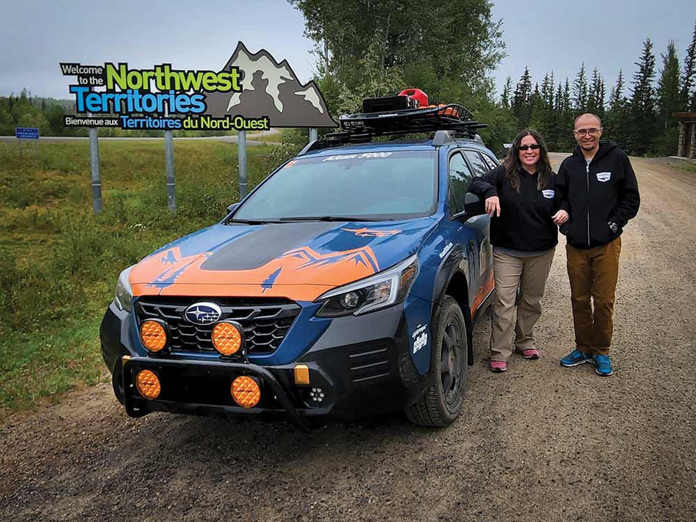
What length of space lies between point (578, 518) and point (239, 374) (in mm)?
1749

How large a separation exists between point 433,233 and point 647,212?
12171mm

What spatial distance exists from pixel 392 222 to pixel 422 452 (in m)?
1.44

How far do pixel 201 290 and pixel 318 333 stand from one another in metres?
0.66

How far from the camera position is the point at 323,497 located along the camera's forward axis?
3.01 m

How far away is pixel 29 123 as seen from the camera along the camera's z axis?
3266cm

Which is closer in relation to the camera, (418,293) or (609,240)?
(418,293)

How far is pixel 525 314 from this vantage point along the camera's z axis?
5086 millimetres

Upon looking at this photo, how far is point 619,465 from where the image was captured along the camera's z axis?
10.5 ft

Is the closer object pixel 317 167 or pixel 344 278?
pixel 344 278

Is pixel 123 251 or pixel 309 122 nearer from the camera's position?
pixel 123 251

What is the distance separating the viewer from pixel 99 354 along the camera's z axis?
18.1ft

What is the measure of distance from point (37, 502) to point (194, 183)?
13.1 metres

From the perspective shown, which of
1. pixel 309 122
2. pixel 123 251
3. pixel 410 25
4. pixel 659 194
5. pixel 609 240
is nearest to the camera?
pixel 609 240

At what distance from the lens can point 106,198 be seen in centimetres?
1442

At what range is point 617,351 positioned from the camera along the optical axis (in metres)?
5.09

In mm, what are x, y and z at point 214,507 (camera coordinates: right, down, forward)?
(-668, 1233, 2953)

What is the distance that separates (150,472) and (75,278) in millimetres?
5310

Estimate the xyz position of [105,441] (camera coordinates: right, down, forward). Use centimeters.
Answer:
(-156, 116, 379)

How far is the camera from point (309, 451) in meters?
3.52

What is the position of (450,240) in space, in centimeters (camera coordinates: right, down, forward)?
(69, -14, 395)

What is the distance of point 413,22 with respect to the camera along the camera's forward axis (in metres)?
26.1

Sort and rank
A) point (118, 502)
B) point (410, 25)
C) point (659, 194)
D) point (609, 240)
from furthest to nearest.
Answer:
1. point (410, 25)
2. point (659, 194)
3. point (609, 240)
4. point (118, 502)
